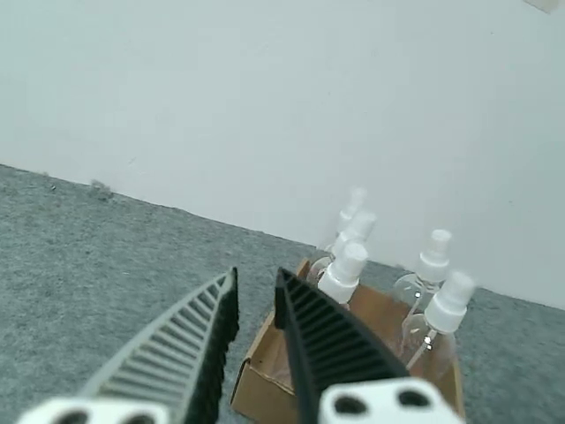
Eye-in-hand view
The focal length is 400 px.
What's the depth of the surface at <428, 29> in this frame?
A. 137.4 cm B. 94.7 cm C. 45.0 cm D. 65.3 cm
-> C
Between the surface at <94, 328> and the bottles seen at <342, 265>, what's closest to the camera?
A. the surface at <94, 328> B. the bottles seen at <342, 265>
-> B
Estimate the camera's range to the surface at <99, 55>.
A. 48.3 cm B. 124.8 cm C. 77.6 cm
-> A
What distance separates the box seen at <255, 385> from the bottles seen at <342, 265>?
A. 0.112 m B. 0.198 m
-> A
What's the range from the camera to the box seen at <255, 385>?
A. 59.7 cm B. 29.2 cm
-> B
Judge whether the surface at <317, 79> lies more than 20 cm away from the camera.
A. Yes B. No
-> A
